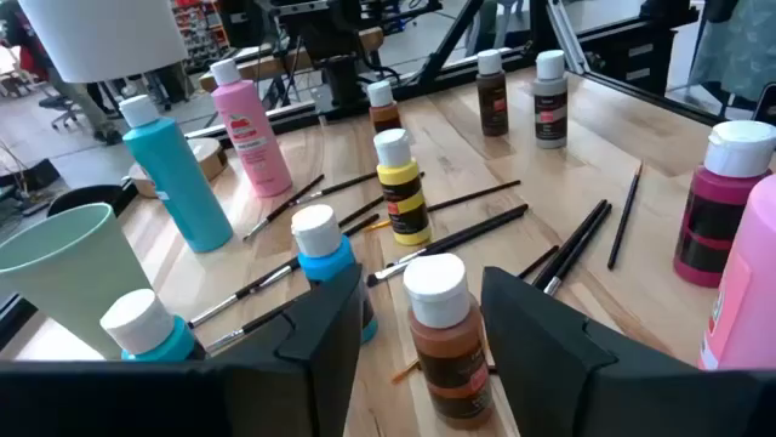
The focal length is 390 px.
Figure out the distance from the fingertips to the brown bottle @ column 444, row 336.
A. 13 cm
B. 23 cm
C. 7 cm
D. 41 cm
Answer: C
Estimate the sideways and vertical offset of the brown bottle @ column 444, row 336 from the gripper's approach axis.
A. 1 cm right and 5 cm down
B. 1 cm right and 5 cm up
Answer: A
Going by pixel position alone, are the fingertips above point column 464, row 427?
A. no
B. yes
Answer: B
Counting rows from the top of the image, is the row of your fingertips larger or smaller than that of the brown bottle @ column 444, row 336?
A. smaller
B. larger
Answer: A
